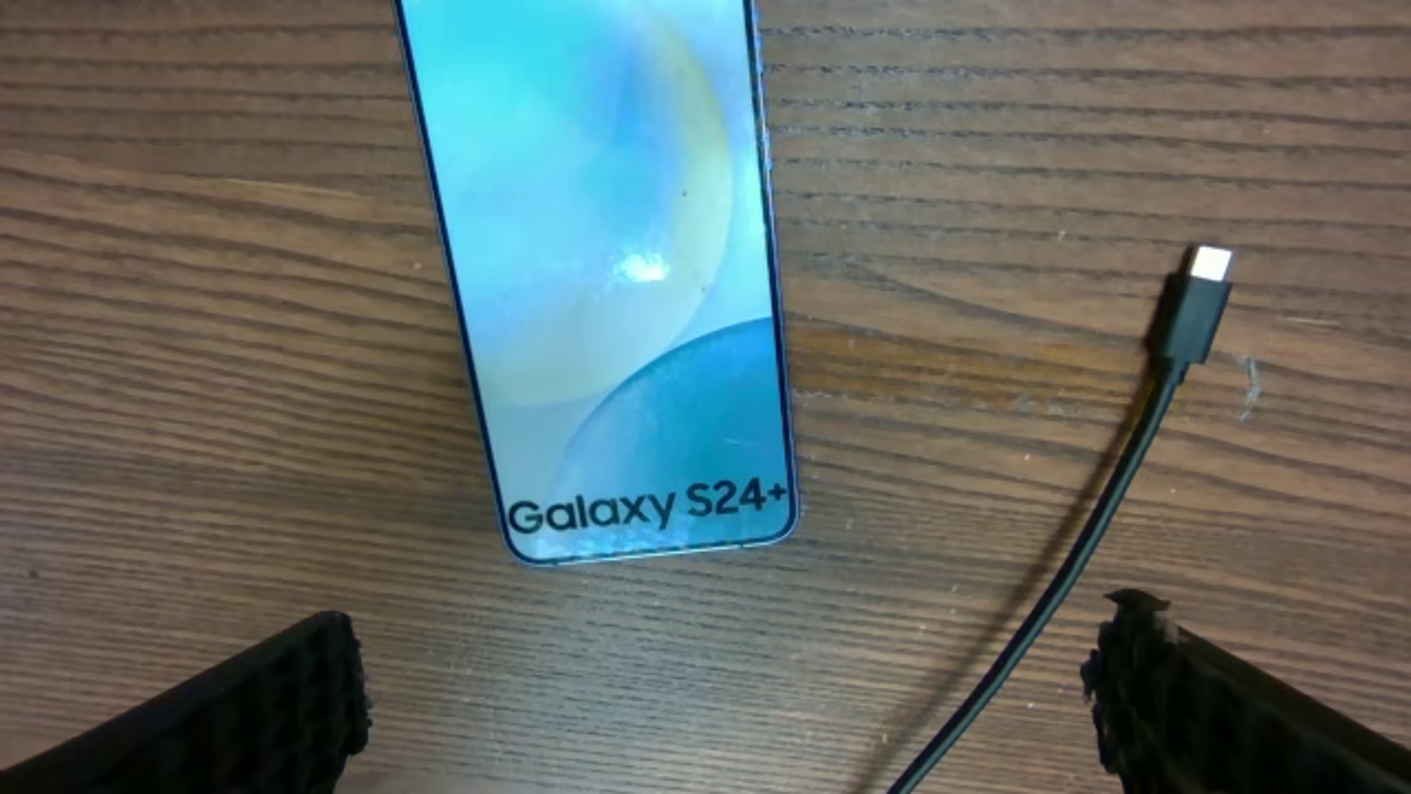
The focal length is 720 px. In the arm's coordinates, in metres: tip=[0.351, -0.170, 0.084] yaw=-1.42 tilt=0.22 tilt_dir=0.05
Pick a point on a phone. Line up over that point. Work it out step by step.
Phone: pixel (589, 98)
Spot straight below the gripper: (696, 456)
Error right in the picture ~ -0.024 m
Error up in the picture ~ 0.082 m
Picture right, in the arm's axes = (cos(yaw), sin(yaw)) = (cos(-1.42), sin(-1.42)) = (0.150, -0.989)
Picture up, in the arm's axes = (-sin(yaw), cos(yaw)) = (0.989, 0.150)
Move = error right * picture right + error up * picture up = -0.024 * (0.150, -0.989) + 0.082 * (0.989, 0.150) = (0.077, 0.036) m
New position = tip + move = (0.351, -0.170) + (0.077, 0.036) = (0.428, -0.134) m
Length of the move = sqrt(0.077**2 + 0.036**2) = 0.085 m
Lined up already (within 0.02 m)? 0.085 >= 0.02, so no
